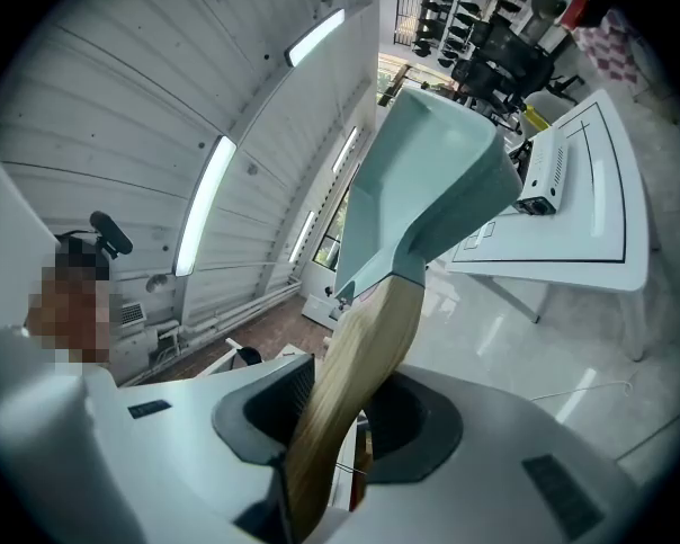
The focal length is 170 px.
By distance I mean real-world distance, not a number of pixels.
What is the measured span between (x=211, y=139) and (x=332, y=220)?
12.328 ft

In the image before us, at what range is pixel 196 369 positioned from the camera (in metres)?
1.504

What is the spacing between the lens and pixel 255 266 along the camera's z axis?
3066 millimetres

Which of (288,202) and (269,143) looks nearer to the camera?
(269,143)

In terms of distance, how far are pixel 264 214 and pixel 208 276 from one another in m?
1.287

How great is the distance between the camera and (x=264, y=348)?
253.0 centimetres

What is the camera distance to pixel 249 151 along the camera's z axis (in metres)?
1.650

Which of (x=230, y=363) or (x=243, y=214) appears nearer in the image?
(x=230, y=363)

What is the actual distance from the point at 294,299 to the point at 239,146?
4211 millimetres

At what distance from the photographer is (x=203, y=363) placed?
164.1 centimetres

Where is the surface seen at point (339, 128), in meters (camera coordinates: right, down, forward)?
(-0.003, -3.026, 2.998)

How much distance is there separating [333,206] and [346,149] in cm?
167.7

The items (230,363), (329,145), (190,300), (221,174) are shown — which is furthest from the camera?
(329,145)

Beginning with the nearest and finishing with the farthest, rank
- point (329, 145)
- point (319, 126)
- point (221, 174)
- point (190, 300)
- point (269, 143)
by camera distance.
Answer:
point (221, 174) → point (190, 300) → point (269, 143) → point (319, 126) → point (329, 145)

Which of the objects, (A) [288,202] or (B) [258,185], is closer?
(B) [258,185]

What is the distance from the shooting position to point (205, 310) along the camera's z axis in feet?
7.100

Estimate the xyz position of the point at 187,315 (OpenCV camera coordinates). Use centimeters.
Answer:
(-185.2, 52.8, 161.7)

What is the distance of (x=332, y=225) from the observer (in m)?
4.756

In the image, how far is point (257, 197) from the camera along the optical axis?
7.325 feet

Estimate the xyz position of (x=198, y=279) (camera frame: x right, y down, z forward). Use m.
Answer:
(-1.848, 0.097, 1.848)

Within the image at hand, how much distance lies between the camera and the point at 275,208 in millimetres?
2798

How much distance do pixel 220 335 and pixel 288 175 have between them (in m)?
2.813

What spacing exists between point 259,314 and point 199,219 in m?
2.656
